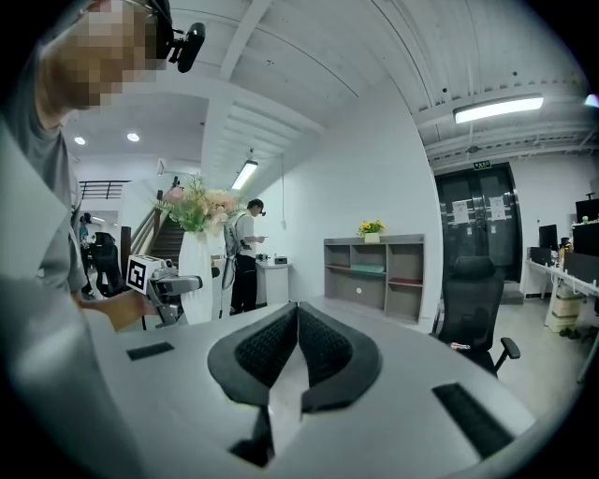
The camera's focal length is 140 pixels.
1. Range to pixel column 249, row 345?
0.06 m.
2. Could you estimate how far pixel column 285, row 200 is from the camera?
2.05 m.
3. how much farther is pixel column 228, row 161 compared to pixel column 366, row 169
1.19 m.
4. Which is at less depth: pixel column 328, row 229 or pixel column 358, row 281?
Pixel column 358, row 281.
5. Estimate how far pixel column 328, row 229 lies from pixel column 285, row 200 in the physical scene.
0.94 m.
